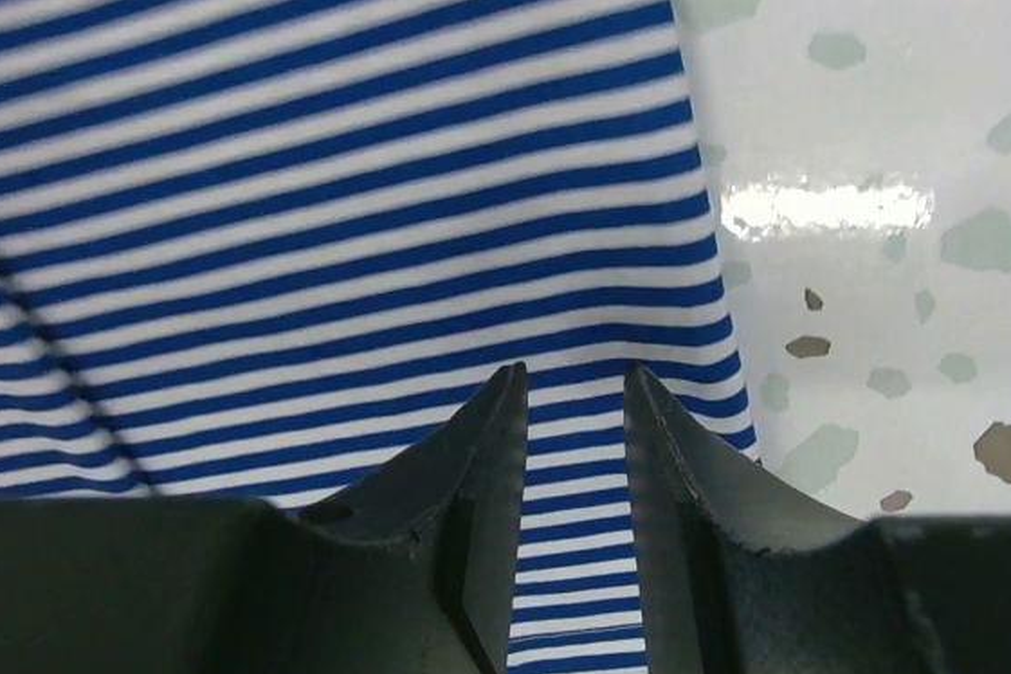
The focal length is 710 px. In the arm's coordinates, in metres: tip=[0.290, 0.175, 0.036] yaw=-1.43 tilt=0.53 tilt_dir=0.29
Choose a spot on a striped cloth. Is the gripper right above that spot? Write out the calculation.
Striped cloth: at (343, 150)
Spot straight below the gripper: (584, 333)
Gap right in the image: about -0.054 m
Gap up in the image: about 0.044 m
Image right, in the arm's axes = (cos(yaw), sin(yaw)) = (cos(-1.43), sin(-1.43)) = (0.140, -0.990)
Image up, in the arm's axes = (-sin(yaw), cos(yaw)) = (0.990, 0.140)
Move = gap right * image right + gap up * image up = -0.054 * (0.140, -0.990) + 0.044 * (0.990, 0.140) = (0.036, 0.060) m
Goal = tip + move = (0.290, 0.175) + (0.036, 0.060) = (0.326, 0.235) m
Length of the move = sqrt(0.036^2 + 0.060^2) = 0.070 m
Lined up (within 0.02 m)? 0.070 >= 0.02, so no
